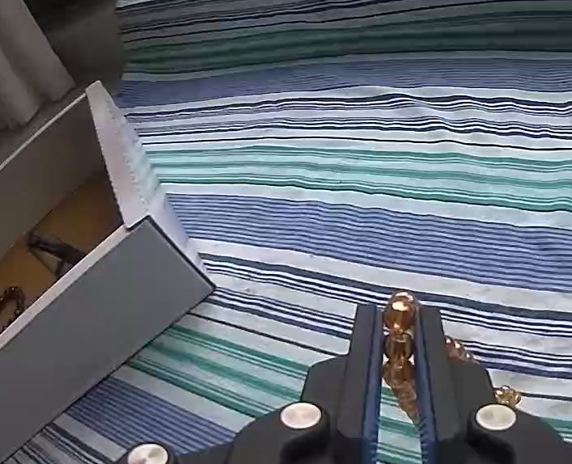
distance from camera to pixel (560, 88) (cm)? 37.9
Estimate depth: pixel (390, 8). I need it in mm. 481
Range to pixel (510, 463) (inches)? 2.4
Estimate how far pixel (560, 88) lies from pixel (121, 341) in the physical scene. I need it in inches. 17.3
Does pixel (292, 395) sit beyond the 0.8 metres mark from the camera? No.
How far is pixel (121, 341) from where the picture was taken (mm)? 397
